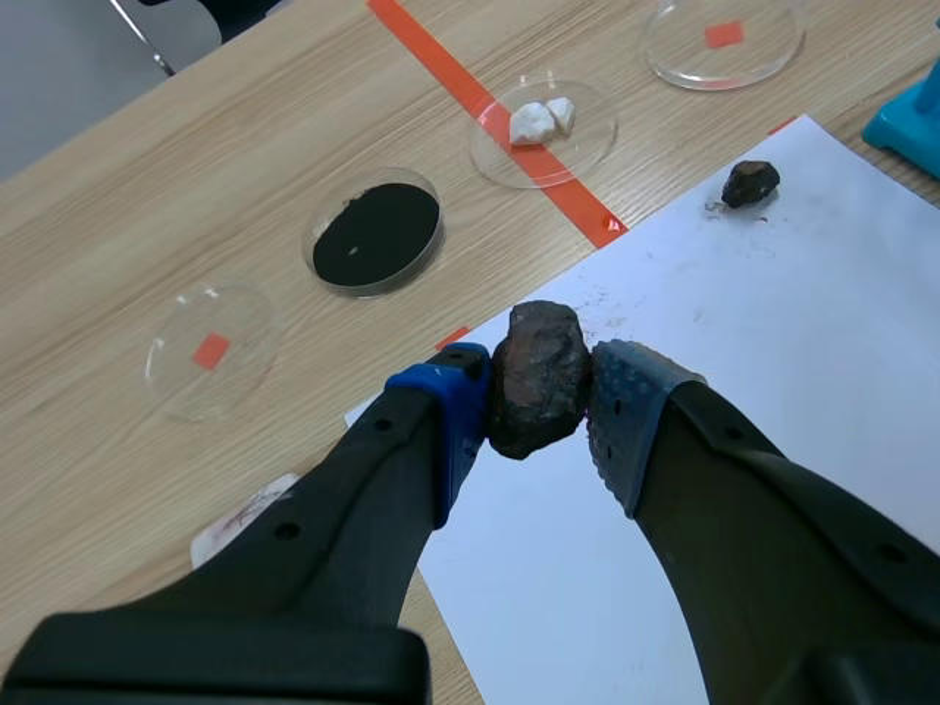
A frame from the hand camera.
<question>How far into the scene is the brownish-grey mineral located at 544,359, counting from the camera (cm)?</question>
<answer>12.8 cm</answer>
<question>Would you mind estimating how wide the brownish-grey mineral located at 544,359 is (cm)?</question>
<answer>2.2 cm</answer>
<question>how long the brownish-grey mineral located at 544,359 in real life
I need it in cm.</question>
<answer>3.4 cm</answer>
